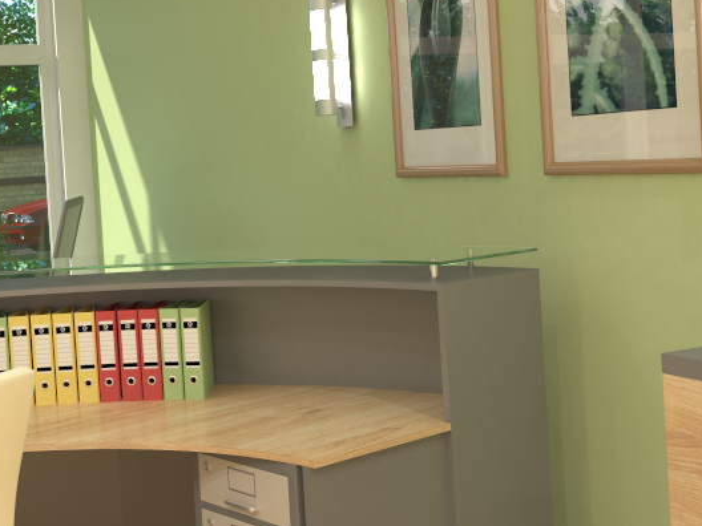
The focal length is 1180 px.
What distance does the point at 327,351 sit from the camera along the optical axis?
12.2 ft

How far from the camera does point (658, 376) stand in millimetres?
3288

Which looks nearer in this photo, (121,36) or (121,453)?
(121,453)

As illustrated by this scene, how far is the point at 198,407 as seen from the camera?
3511 millimetres

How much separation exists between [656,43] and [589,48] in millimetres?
273

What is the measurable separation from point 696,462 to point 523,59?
1.58 metres

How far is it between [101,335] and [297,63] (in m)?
1.95

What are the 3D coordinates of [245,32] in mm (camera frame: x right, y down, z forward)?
(-511, -1116, 5630)

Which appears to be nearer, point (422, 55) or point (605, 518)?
point (605, 518)

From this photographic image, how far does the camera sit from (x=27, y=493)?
3901 mm

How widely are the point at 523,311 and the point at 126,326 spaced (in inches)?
47.4

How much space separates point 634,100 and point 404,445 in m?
1.13

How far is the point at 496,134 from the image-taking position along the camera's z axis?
3804 millimetres

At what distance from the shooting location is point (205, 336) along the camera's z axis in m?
3.69

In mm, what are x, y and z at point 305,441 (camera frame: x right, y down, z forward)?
(-118, 453, 3034)

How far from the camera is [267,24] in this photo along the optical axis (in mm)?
5383

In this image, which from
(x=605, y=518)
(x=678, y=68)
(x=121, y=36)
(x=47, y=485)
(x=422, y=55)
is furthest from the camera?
(x=121, y=36)

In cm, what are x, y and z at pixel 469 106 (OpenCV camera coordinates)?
(40, -53, 397)

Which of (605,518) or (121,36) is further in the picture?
(121,36)

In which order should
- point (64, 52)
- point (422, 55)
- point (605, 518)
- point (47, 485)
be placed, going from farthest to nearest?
1. point (64, 52)
2. point (422, 55)
3. point (47, 485)
4. point (605, 518)

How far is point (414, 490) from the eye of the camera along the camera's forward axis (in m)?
3.10

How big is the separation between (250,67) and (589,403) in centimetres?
272

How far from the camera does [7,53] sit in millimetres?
8157
